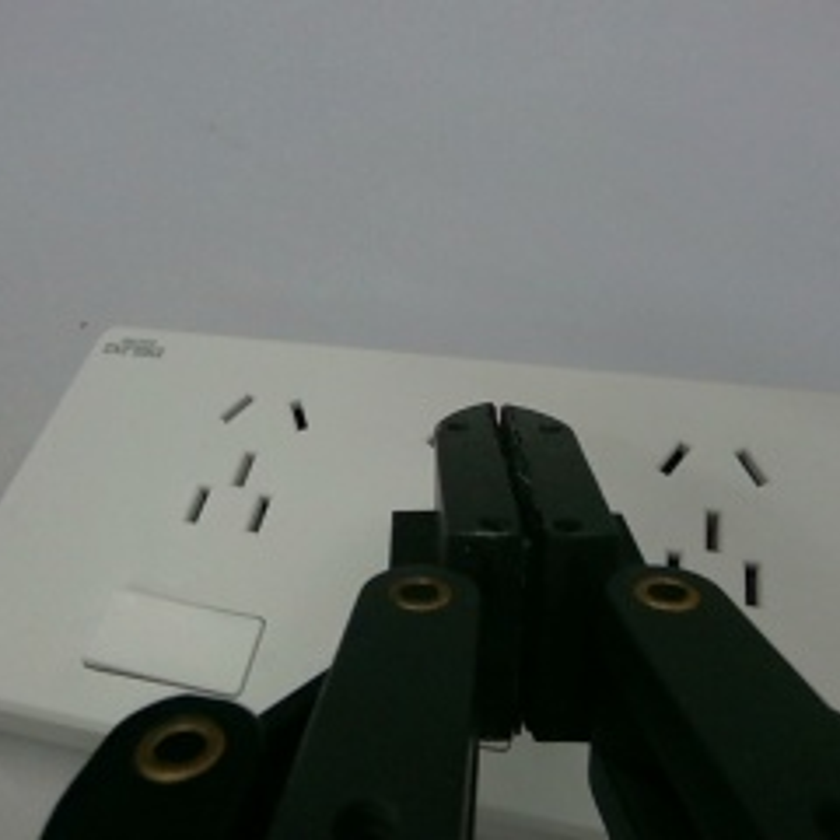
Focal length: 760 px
Could you estimate the x, y, z coordinates of the strip relative to the camera? I'd like them in millimeters, and the axes are x right, y down, z forward.
(-40, 20, 142)
What is the position of the switch in millimeters, measured from the camera along the axes x right, y down, z forward?
(-44, 37, 129)
